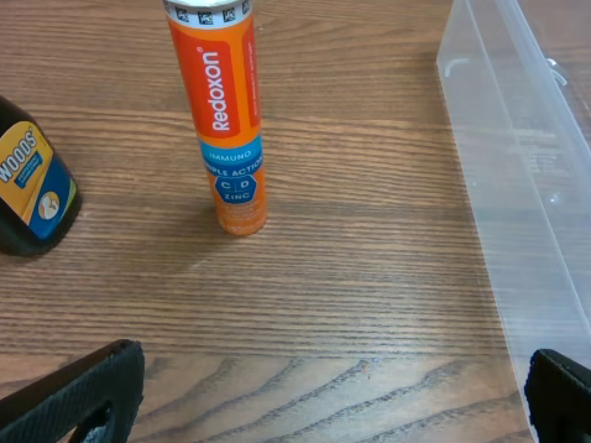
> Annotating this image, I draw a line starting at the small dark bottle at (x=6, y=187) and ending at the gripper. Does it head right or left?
right
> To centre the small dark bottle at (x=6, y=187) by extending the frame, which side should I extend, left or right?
left
